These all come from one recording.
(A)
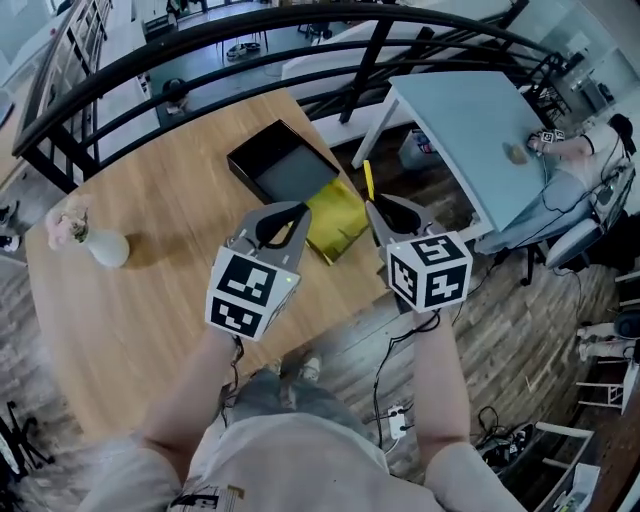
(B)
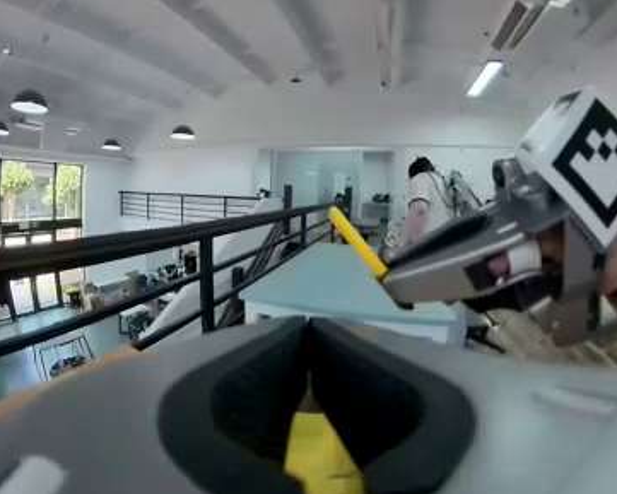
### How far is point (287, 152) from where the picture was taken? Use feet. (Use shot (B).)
18.7

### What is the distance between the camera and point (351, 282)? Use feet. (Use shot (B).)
4.0

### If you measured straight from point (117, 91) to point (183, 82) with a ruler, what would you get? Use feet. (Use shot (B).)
5.6

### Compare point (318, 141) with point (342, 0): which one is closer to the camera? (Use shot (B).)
point (342, 0)

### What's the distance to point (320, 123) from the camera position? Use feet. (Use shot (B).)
16.6

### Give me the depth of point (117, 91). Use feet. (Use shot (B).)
14.1

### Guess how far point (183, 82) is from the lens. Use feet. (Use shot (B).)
14.5

